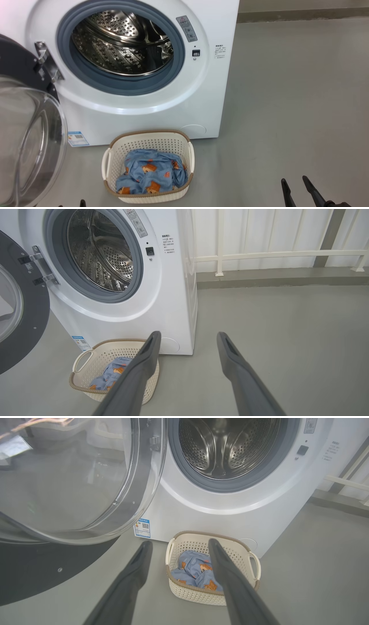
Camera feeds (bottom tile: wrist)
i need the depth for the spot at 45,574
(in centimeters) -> Maybe 18.8 centimeters.
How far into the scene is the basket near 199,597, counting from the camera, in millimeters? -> That's 393 millimeters.
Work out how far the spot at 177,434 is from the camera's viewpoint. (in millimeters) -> The spot at 177,434 sits about 363 millimeters away.
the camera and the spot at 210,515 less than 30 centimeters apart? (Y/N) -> N
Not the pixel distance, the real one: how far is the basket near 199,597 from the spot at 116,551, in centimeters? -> That's roughly 36.4 centimeters.
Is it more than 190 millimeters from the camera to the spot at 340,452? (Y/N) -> Y
